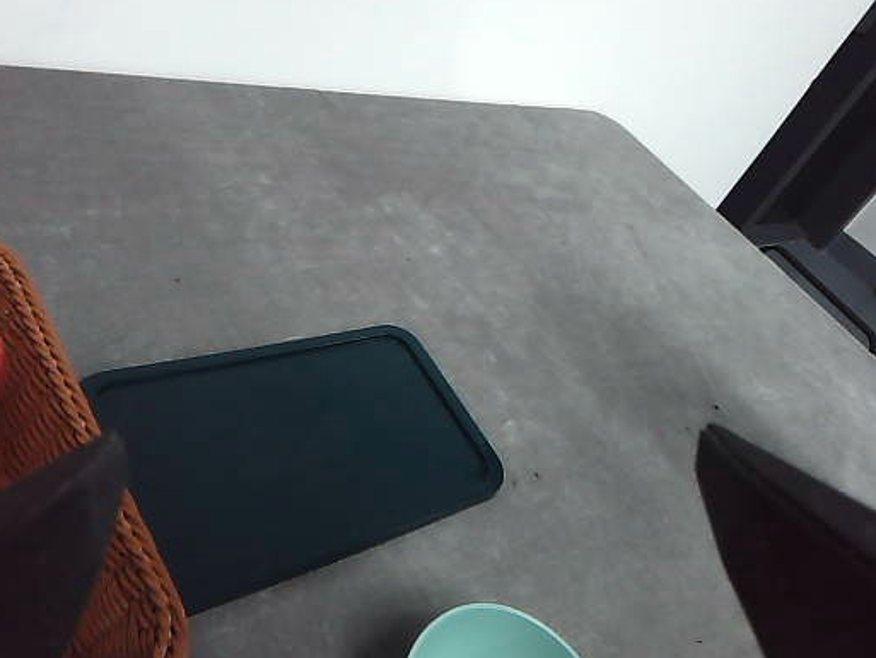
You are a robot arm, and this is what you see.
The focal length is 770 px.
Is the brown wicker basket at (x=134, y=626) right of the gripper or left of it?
left
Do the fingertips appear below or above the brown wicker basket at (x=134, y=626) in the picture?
above
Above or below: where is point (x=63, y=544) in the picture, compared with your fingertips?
below
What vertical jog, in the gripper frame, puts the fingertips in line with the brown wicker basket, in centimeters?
20.2 centimeters down
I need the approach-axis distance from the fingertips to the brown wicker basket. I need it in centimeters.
16.3 centimeters
